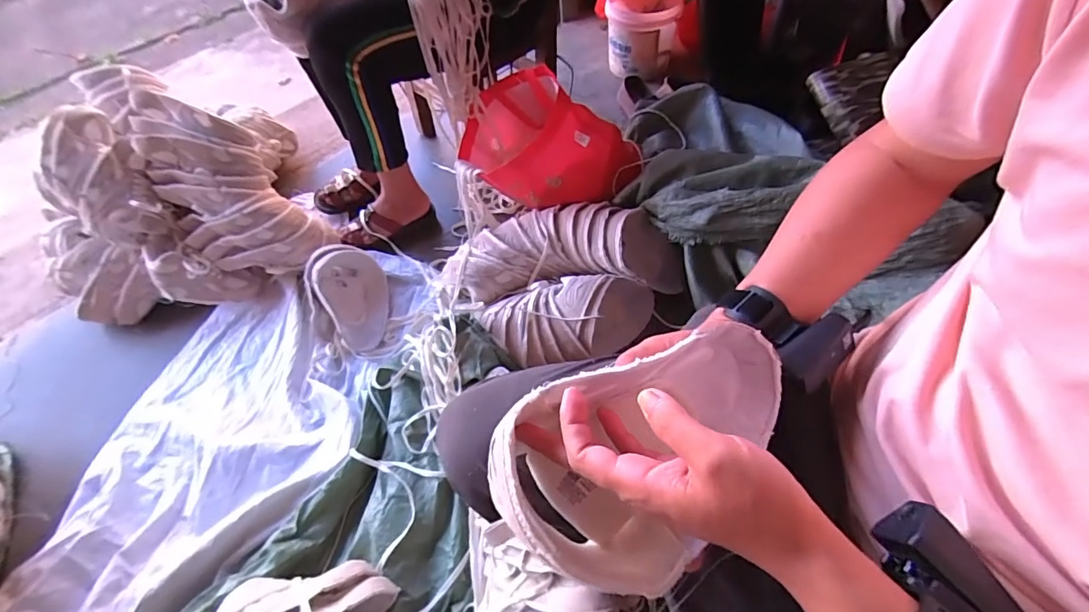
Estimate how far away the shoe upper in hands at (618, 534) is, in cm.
32.8
